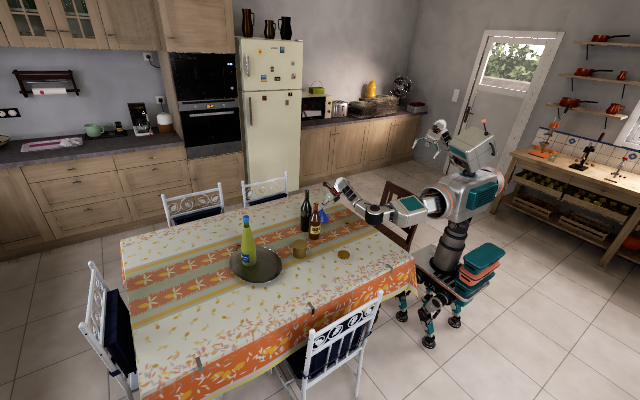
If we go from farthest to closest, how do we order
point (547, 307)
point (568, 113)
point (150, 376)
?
point (568, 113)
point (547, 307)
point (150, 376)

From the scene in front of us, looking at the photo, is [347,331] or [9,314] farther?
[9,314]

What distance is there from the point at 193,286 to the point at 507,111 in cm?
435.1

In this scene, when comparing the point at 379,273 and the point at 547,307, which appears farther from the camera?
the point at 547,307

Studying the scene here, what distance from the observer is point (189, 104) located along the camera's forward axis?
2.814 m

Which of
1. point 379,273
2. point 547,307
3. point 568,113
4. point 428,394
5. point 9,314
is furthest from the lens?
point 568,113

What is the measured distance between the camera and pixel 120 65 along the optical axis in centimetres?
285.5

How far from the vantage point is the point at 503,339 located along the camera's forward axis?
2.191 metres

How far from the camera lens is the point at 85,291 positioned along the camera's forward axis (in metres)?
2.340

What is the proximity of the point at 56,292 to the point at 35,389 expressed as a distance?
2.753 feet

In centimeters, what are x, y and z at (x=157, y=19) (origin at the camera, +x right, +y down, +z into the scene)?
(-144.4, -160.4, 255.0)

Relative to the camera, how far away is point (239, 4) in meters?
3.195

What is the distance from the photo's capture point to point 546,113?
355.0 cm

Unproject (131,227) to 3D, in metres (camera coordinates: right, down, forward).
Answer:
(-2.009, 0.293, 3.058)

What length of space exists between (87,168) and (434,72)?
4.786 m

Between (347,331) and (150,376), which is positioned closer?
(150,376)

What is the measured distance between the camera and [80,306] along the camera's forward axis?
2.216m

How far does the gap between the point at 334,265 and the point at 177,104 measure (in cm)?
224.8

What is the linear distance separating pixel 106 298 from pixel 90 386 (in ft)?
2.623

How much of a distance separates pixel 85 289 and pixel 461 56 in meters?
5.265

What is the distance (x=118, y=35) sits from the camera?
2.498m

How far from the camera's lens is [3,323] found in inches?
80.92

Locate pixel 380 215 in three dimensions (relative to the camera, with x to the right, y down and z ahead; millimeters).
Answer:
(323, 83, 1530)
